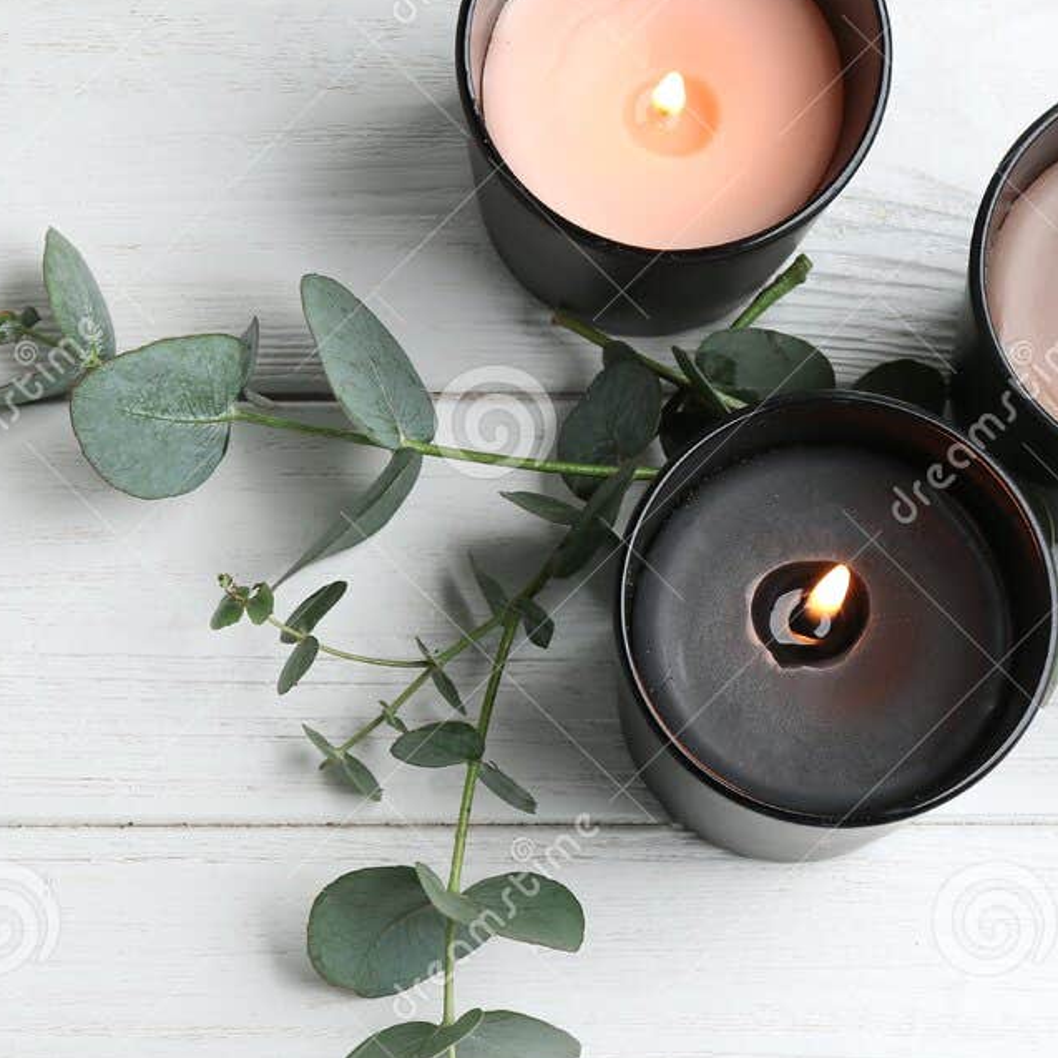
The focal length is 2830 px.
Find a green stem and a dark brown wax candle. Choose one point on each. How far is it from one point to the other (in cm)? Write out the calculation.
Green stem: pixel (464, 869), depth: about 57.3 cm
Dark brown wax candle: pixel (827, 625), depth: about 52.8 cm
Offset in the image plane: about 8.0 cm
Depth offset = 57.3 - 52.8 = 4.5 cm
Distance = sqrt(offset in the image plane^2 + depth offset^2) = sqrt(8.0^2 + 4.5^2) = 9.2 cm
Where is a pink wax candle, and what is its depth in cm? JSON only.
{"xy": [663, 88], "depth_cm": 53.5}
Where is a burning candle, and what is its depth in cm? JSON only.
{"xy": [666, 82], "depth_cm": 53.5}
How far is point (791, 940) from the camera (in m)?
0.57
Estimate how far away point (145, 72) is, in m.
0.59
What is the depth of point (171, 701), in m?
0.58
